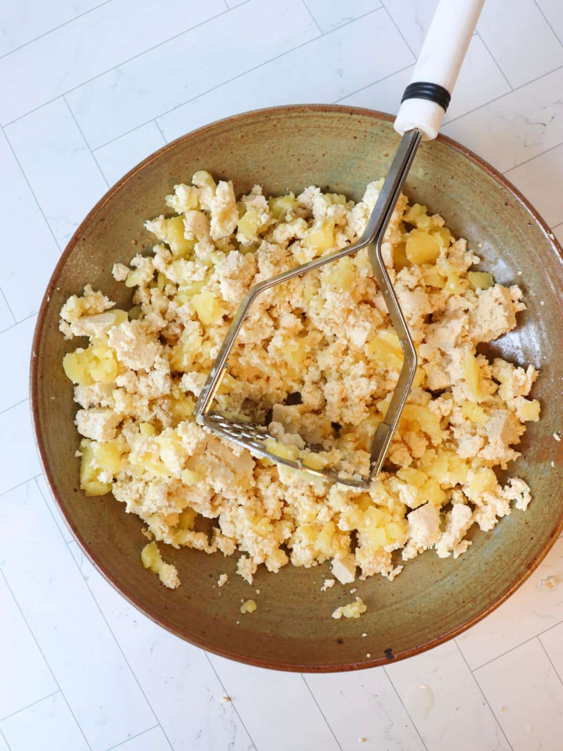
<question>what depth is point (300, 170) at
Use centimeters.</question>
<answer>49.5 cm</answer>
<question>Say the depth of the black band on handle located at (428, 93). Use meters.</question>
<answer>0.432 m</answer>
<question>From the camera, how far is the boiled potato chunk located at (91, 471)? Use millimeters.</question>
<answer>476 mm</answer>
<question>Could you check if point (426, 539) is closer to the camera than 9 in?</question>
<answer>no</answer>
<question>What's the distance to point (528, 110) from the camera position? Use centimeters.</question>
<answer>52.1 cm</answer>
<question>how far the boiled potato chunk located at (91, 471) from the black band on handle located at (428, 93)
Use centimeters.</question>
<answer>25.9 cm</answer>
